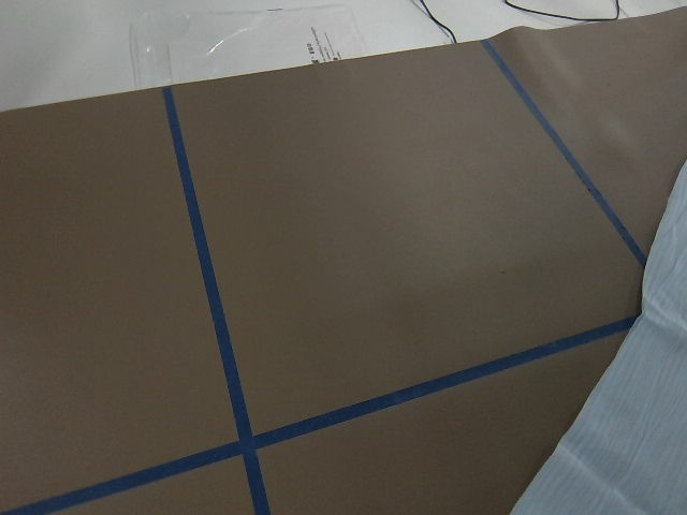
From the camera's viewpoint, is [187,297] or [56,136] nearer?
[187,297]

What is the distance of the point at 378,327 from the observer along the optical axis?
0.426m

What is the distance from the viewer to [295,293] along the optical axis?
0.436m

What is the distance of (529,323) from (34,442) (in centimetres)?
40.2

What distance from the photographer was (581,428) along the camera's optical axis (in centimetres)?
39.4

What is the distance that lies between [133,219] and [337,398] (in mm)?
248

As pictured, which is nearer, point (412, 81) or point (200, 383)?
point (200, 383)

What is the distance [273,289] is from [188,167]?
6.33 inches

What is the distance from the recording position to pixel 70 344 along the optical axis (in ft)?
1.296

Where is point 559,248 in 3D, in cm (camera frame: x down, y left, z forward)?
(-1.2, -20.9, 48.5)

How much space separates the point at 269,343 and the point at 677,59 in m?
0.656

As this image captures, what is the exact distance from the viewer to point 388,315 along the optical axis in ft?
1.418

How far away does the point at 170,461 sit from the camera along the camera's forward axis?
359 mm

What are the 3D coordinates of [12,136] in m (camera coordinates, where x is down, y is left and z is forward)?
(-0.123, 0.331, 0.495)

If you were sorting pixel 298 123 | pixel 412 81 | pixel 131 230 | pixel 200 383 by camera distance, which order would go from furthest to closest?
pixel 412 81 > pixel 298 123 > pixel 131 230 > pixel 200 383

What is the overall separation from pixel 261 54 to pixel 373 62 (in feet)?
0.741

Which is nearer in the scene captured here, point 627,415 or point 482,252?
point 627,415

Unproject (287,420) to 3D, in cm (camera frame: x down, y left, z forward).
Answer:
(12.2, 4.3, 38.1)

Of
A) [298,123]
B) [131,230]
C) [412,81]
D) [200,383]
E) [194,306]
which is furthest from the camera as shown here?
[412,81]

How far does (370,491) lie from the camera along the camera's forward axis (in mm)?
360

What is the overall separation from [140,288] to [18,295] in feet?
0.317

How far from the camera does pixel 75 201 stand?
46.4 cm

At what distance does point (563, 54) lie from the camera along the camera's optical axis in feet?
2.111
